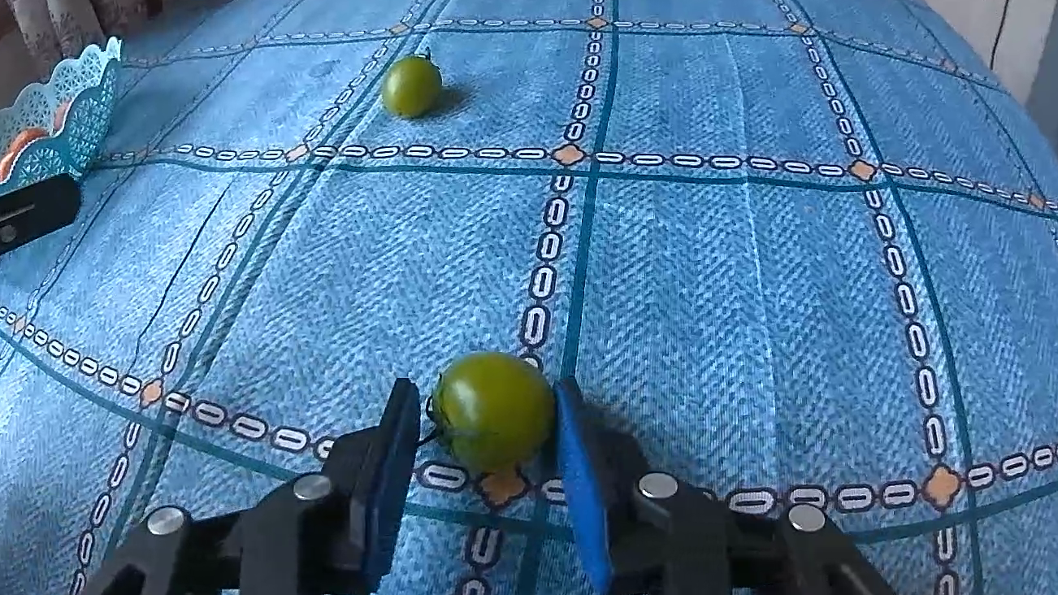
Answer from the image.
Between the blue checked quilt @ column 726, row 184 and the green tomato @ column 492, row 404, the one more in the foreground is the green tomato.
